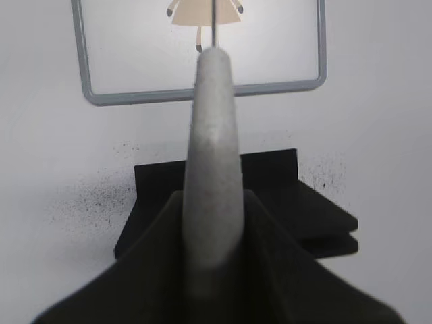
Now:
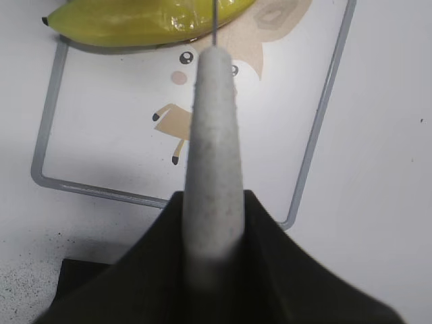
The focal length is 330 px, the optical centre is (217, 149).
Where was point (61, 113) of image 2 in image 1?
[88, 35]
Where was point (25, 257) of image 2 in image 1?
[103, 172]
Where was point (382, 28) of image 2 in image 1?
out of view
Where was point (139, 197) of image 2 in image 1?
[179, 91]
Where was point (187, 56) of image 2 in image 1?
out of view
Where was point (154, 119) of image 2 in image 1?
[169, 14]
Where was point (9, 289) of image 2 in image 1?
[99, 204]
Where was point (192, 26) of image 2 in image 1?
out of view
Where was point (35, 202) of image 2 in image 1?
[95, 123]
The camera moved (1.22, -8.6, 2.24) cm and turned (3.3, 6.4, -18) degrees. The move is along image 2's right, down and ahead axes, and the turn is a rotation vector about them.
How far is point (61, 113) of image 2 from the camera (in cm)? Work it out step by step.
In image 1: (88, 35)
Lens distortion: small
Without the rotation = (88, 35) rotated by (-3.3, -6.4, 18) degrees = (88, 11)
Disparity in y = 11 - 113 = -102 px
Pixels from centre = 11 - 149 = -138 px
Depth = (focal length * move down - pixels from centre * move ahead) / disparity = (330 * (-8.6) - (-138) * 2.24) / (-102) = (-2838 - (-309.12)) / (-102) = -2528.88 / (-102) = 24.8 cm
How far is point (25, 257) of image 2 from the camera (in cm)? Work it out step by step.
In image 1: (103, 172)
Lens distortion: small
Without the rotation = (103, 172) rotated by (-3.3, -6.4, 18) degrees = (55, 148)
Disparity in y = 148 - 257 = -109 px
Pixels from centre = 148 - 149 = -1 px
Depth = (focal length * move down - pixels from centre * move ahead) / disparity = (330 * (-8.6) - (-1) * 2.24) / (-109) = (-2838 - (-2.24)) / (-109) = -2835.76 / (-109) = 26.0 cm
